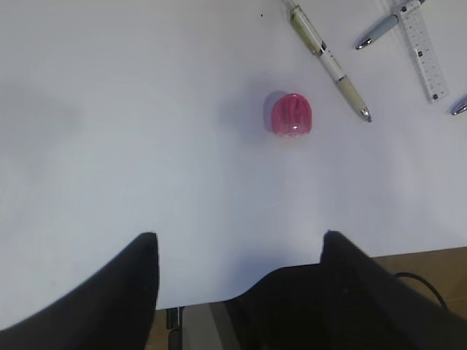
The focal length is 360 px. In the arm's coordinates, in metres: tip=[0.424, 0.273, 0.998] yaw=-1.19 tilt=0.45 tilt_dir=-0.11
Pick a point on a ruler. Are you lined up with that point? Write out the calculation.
Ruler: pixel (407, 11)
Where the gripper would land: (186, 201)
Offset right in the image ≈ 0.229 m
Offset up in the image ≈ 0.198 m
Image right, in the arm's axes = (cos(yaw), sin(yaw)) = (cos(-1.19), sin(-1.19)) = (0.372, -0.928)
Image up, in the arm's axes = (-sin(yaw), cos(yaw)) = (0.928, 0.372)
Move = offset right × image right + offset up × image up = 0.229 × (0.372, -0.928) + 0.198 × (0.928, 0.372) = (0.269, -0.139) m
Target = tip + move = (0.424, 0.273) + (0.269, -0.139) = (0.693, 0.134) m
Distance to move = √(0.269² + (-0.139)²) = 0.303 m
Lined up (within 0.02 m)? 0.303 ≥ 0.02, so no
